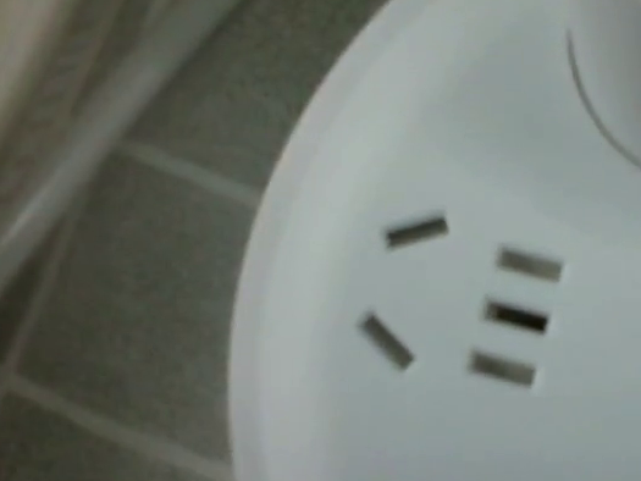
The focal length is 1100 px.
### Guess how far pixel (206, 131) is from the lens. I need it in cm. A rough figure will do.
Close to 18 cm.

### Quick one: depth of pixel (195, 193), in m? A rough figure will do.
I'd estimate 0.18 m.

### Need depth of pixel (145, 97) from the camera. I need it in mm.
About 175 mm from the camera.

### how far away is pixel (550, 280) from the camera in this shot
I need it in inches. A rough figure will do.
It's roughly 5 in from the lens.

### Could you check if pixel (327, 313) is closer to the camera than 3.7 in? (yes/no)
no

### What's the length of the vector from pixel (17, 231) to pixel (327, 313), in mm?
Roughly 54 mm in a straight line.

